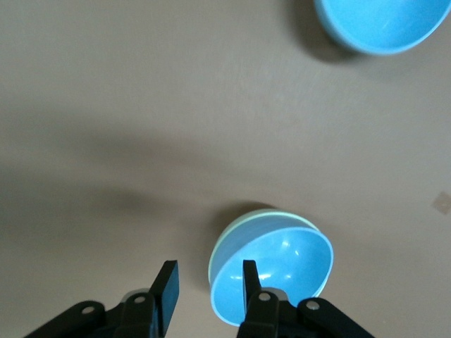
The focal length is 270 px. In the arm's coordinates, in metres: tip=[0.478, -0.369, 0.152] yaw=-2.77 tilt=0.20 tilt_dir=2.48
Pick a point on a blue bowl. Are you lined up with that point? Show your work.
Blue bowl: pixel (292, 253)
Going straight down, the gripper lands at: (204, 190)
Offset right in the image ≈ 0.099 m
Offset up in the image ≈ -0.074 m
Image right, in the arm's axes = (cos(yaw), sin(yaw)) = (cos(-2.77), sin(-2.77)) = (-0.932, -0.363)
Image up, in the arm's axes = (-sin(yaw), cos(yaw)) = (0.363, -0.932)
Move = offset right × image right + offset up × image up = 0.099 × (-0.932, -0.363) + (-0.074) × (0.363, -0.932) = (-0.119, 0.033) m
New position = tip + move = (0.478, -0.369) + (-0.119, 0.033) = (0.359, -0.336) m
Length of the move = √((-0.119)² + 0.033²) = 0.123 m
Lined up (within 0.02 m)? 0.123 ≥ 0.02, so no
